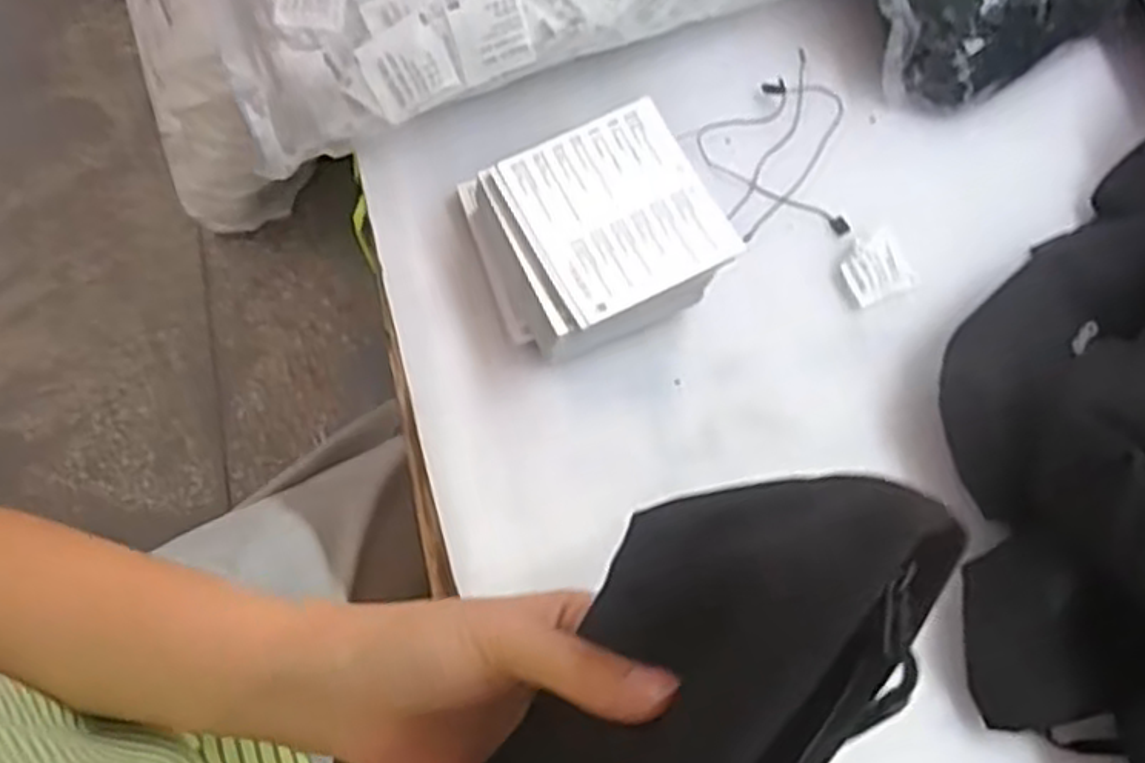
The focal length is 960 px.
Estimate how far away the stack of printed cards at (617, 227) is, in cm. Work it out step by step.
Edges: (489, 281), (705, 183)
Physical span ≈ 12.6 cm
Apparent span = sqrt((705 - 489)^2 + (281 - 183)^2) = 237 px
Depth = focal length * physical span / apparent span = 960 * 12.6 / 237 = 51.0 cm
